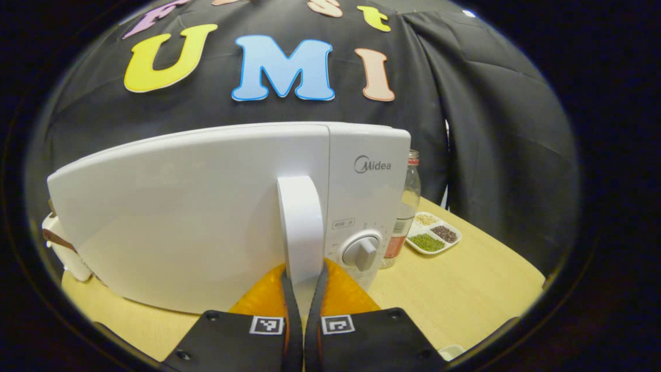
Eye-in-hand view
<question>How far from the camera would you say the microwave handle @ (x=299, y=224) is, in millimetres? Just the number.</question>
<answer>99</answer>
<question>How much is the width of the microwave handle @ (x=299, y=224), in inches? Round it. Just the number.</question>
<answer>1</answer>
